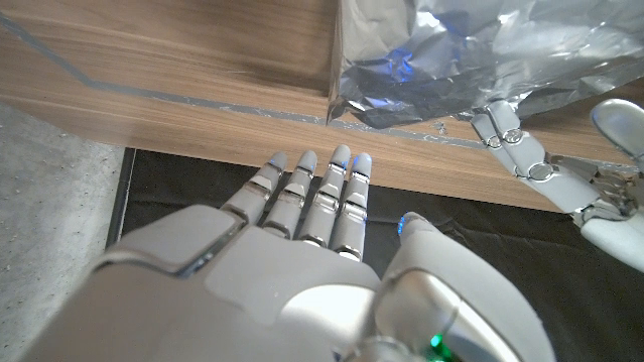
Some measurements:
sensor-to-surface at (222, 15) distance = 16.5 cm
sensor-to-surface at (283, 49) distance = 18.6 cm
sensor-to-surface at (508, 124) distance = 17.8 cm
